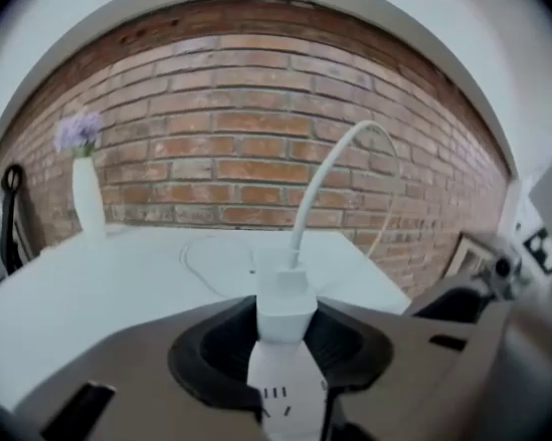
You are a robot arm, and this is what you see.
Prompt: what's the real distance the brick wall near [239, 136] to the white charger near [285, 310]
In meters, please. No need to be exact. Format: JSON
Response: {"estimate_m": 0.38}

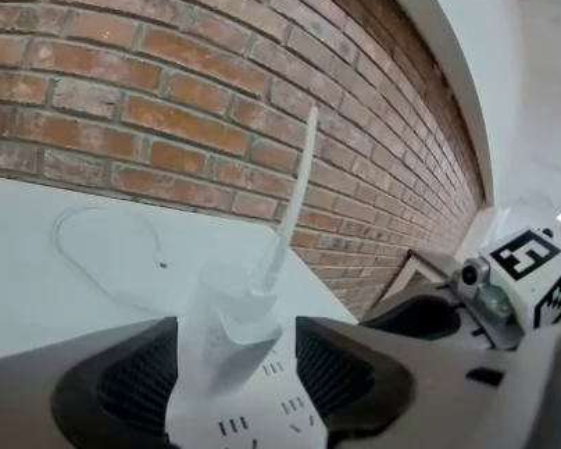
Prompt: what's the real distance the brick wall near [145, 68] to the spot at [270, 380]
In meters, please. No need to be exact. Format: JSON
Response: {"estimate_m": 0.43}

